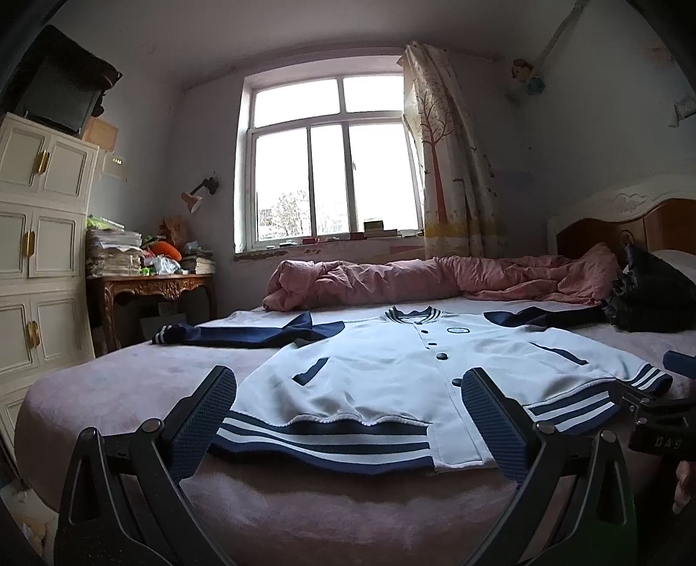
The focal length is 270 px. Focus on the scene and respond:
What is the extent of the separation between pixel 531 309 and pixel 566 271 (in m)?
0.446

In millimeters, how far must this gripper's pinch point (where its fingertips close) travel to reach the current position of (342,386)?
202

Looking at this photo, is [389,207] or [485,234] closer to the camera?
[485,234]

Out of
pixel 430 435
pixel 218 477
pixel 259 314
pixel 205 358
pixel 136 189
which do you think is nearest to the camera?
pixel 218 477

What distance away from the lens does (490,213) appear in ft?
4.510

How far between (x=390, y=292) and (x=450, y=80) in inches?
61.15

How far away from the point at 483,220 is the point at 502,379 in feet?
4.562

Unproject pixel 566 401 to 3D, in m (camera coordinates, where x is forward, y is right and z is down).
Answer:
(0.184, 0.219, 0.109)

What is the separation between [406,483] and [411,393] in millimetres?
137

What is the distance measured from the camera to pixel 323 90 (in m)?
1.787

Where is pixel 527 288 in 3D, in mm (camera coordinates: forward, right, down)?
(927, 741, -11)

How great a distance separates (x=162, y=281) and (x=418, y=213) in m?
1.613

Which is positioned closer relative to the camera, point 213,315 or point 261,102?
point 213,315

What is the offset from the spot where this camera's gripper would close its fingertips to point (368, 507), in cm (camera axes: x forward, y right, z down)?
(0.4, 1.5, 10.8)

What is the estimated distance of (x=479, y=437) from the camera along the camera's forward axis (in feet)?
0.572

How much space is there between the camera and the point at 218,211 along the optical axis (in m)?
1.650

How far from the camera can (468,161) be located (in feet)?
4.546

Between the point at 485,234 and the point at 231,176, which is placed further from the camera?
the point at 231,176

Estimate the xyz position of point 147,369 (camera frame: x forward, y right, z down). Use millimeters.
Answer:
(379, -367, 144)

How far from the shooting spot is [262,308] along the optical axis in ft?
4.397

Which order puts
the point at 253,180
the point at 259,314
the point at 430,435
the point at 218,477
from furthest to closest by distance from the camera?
the point at 253,180 > the point at 259,314 > the point at 430,435 > the point at 218,477

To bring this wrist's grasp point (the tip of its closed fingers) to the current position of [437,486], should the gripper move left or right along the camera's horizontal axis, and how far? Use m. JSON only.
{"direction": "right", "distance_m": 0.064}

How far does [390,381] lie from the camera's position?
0.340 m

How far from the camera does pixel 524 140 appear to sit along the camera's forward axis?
58.65 inches

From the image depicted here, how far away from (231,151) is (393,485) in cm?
206.5

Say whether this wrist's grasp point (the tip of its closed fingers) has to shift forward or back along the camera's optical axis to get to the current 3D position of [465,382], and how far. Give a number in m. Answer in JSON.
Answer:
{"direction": "back", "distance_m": 0.024}

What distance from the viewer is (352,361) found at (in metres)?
0.452
